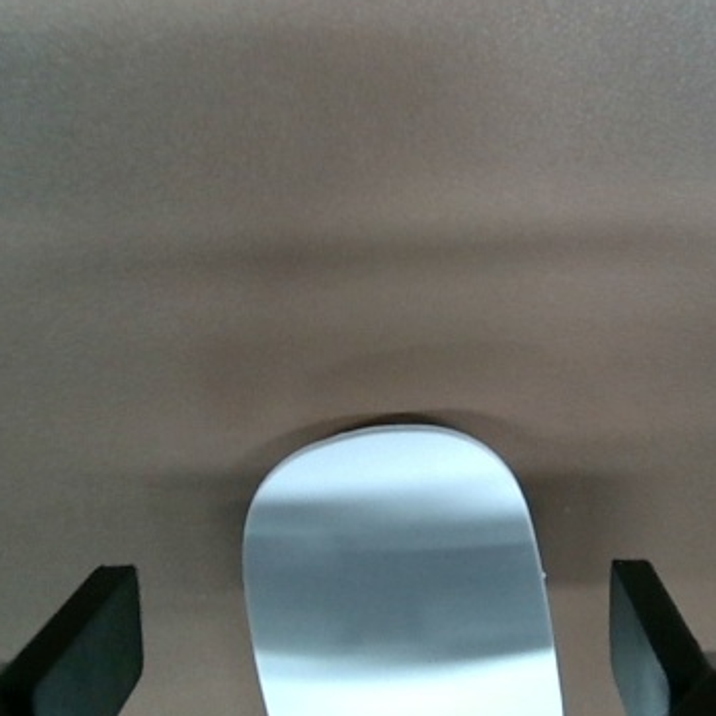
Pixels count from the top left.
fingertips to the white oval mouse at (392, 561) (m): 0.009
